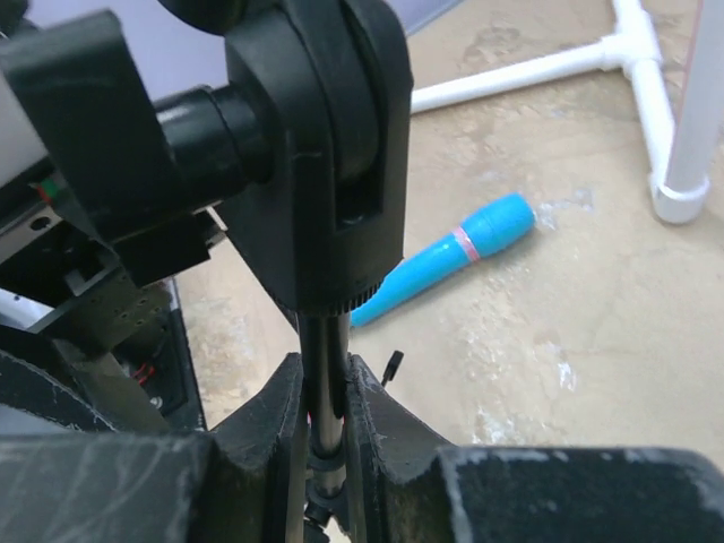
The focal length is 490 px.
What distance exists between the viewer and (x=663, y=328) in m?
0.408

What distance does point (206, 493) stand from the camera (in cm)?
3.8

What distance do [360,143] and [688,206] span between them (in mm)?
427

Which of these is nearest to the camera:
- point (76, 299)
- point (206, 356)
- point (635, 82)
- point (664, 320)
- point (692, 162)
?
point (76, 299)

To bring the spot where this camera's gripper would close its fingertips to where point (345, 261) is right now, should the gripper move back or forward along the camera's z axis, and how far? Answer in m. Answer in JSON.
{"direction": "back", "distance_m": 0.064}

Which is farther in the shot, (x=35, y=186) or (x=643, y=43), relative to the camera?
(x=643, y=43)

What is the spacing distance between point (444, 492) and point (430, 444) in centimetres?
4.2

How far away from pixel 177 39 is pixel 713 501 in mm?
730

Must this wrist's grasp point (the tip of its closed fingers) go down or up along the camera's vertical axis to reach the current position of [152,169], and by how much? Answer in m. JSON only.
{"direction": "up", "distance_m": 0.043}

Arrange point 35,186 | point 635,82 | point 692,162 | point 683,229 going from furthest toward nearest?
1. point 635,82
2. point 683,229
3. point 692,162
4. point 35,186

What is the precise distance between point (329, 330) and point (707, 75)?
0.317 m

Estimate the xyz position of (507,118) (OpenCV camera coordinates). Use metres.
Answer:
(0.161, -0.171, 0.559)

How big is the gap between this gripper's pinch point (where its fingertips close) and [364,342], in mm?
356

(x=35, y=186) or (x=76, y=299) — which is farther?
(x=76, y=299)

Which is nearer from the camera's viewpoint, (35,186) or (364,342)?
(35,186)

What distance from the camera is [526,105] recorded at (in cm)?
55.6

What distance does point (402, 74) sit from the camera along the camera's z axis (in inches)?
2.72

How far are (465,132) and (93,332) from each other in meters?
0.476

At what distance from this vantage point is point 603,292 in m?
0.437

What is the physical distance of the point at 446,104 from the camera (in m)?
0.590

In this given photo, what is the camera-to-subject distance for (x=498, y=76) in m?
0.555

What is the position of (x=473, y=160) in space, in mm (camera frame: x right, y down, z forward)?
(122, -123, 551)

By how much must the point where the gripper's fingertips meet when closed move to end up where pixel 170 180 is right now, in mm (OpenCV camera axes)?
(-17, -41, -77)

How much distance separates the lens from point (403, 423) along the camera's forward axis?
0.089m

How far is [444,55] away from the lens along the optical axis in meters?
0.640

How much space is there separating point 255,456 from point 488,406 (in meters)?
0.392

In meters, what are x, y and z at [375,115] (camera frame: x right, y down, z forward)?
(0.002, -0.022, 0.069)
